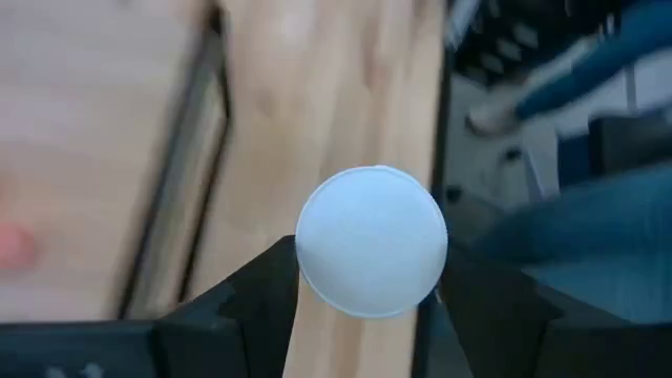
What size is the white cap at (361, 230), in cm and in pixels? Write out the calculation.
Real size ~ 4.4 cm
Edge pixels: (322, 185), (421, 299)
Apparent size = sqrt((421 - 322)**2 + (299 - 185)**2) = 151 px
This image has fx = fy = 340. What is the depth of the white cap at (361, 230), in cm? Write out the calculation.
Depth = focal length * real size / apparent size = 340 * 4.4 / 151 = 9.9 cm
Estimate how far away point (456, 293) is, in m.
0.092
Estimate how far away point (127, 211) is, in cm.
19.9
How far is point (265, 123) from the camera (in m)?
0.385
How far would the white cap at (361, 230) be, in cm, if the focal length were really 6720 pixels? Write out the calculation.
Depth = focal length * real size / apparent size = 6720 * 4.4 / 151 = 195.8 cm
